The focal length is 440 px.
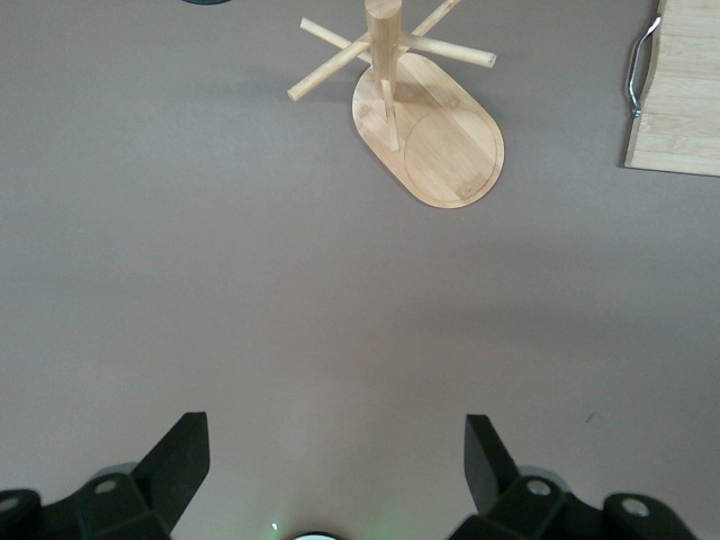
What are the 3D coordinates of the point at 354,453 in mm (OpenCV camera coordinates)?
(-13, 276, 671)

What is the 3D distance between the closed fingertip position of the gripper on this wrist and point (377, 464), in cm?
55.9

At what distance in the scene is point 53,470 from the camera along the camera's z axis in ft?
2.299

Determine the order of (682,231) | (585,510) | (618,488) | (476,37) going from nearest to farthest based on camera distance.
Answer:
(585,510) → (476,37) → (682,231) → (618,488)

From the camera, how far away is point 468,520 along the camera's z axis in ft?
0.283

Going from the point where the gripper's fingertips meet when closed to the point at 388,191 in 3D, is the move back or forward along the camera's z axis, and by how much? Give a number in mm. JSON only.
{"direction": "forward", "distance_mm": 422}

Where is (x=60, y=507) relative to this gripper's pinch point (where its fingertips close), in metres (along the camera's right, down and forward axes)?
(-0.062, -0.007, -0.061)

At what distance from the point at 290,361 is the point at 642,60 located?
61.0 centimetres

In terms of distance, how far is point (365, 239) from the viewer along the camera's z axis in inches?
23.64

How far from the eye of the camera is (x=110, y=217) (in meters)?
0.610

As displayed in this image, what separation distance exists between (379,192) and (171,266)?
0.313 meters

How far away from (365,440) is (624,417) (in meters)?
0.386

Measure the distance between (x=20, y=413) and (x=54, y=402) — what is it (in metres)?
0.060

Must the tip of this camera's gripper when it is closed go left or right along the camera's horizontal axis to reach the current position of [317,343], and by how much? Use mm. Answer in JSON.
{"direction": "left", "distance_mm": 56}

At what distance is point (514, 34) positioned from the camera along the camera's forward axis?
1.772 feet

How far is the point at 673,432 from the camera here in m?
0.639

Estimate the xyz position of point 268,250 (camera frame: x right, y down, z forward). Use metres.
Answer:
(-0.133, -0.034, 0.610)

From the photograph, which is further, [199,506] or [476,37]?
[199,506]

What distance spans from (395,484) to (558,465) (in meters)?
0.250

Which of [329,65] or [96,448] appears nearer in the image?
[329,65]

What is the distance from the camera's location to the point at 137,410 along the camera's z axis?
671 mm

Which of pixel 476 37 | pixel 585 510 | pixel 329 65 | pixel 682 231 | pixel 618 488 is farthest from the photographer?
pixel 618 488

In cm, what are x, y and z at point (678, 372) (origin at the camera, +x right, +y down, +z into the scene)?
(45.2, 14.1, 62.0)

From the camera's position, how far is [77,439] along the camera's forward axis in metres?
0.686

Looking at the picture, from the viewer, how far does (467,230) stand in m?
0.592

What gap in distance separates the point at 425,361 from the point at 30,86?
2.157ft

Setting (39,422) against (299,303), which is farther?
(39,422)
